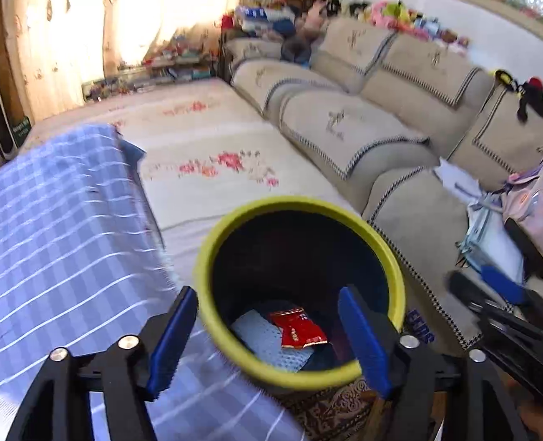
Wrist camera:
- I'd like to know the distance between the spot at pixel (x=187, y=117) and the spot at pixel (x=447, y=347). Answer in metres.
- Roughly 1.82 metres.
- Q: distance between the spot at pixel (x=143, y=299) and the spot at pixel (x=316, y=16) (metres)?
- Roughly 2.39 metres in a straight line.
- Which has the larger distance to the camera, the spot at pixel (x=187, y=117) or the spot at pixel (x=108, y=89)?
- the spot at pixel (x=108, y=89)
- Kindly provide the distance between the spot at pixel (x=205, y=292) and the spot at pixel (x=325, y=48). Answer in metres.
- It comes to 2.05 metres.
